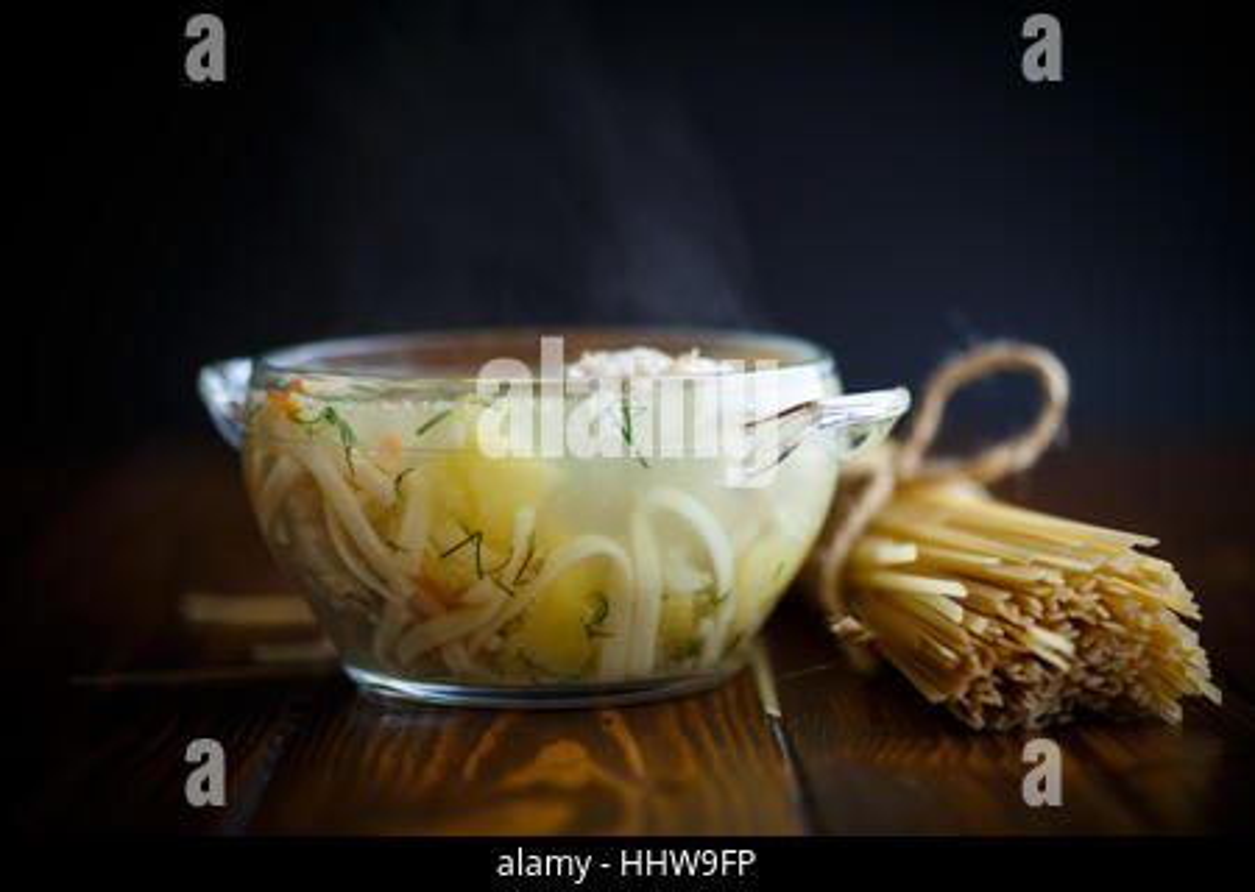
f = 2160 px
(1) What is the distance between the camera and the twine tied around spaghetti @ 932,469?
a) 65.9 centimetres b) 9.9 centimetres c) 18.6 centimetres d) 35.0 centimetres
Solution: a
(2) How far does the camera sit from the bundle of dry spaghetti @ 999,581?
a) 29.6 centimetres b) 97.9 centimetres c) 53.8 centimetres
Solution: c
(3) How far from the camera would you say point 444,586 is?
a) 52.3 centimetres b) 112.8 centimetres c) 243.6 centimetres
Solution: a
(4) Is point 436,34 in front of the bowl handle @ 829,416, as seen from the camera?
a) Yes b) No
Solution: b
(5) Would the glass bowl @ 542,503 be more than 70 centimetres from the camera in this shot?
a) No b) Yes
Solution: a
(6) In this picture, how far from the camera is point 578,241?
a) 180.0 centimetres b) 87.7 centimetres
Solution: b
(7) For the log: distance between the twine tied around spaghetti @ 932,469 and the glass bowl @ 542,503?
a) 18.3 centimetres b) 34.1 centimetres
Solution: a
